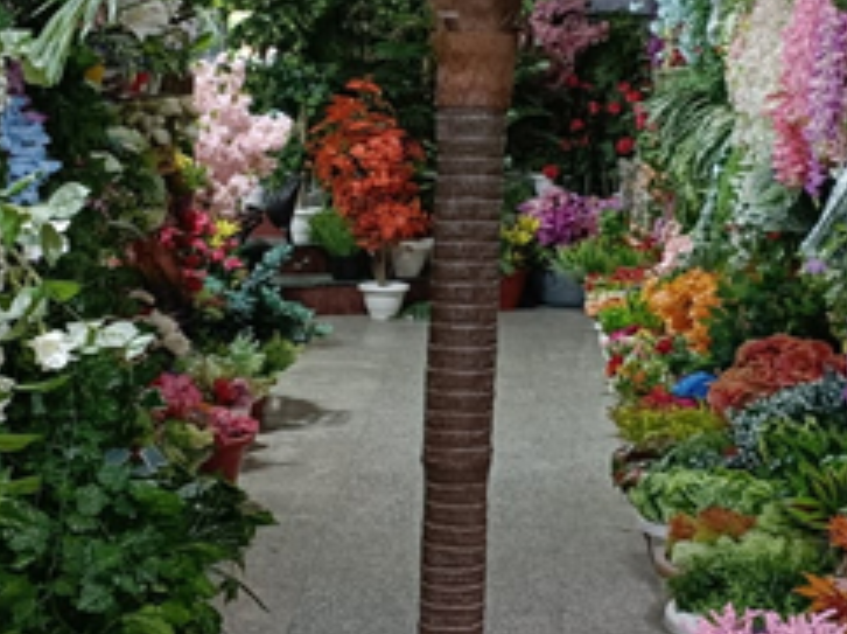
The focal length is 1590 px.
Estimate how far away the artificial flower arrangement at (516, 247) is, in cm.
953.9
